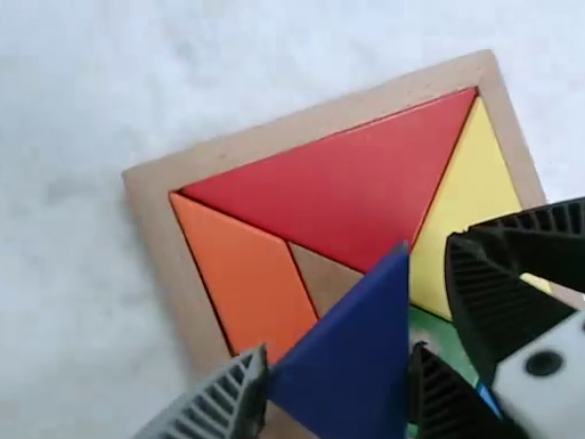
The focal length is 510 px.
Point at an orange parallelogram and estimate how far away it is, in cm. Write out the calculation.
Pixel: (243, 275)
Endpoints: (205, 286), (289, 252)
Span in pixels = √((289 − 205)² + (286 − 252)²) = 91 px
True span ≈ 2.7 cm
Distance from the camera = focal length × true span / span in pixels = 510 × 2.7 / 91 = 15.1 cm
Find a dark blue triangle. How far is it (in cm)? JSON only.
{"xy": [348, 376], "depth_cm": 11.9}
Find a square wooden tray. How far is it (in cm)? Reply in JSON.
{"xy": [291, 131], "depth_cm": 15.5}
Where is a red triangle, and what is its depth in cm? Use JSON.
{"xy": [348, 194], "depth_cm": 15.6}
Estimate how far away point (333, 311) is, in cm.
11.9
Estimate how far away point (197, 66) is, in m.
0.157
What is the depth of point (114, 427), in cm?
14.8
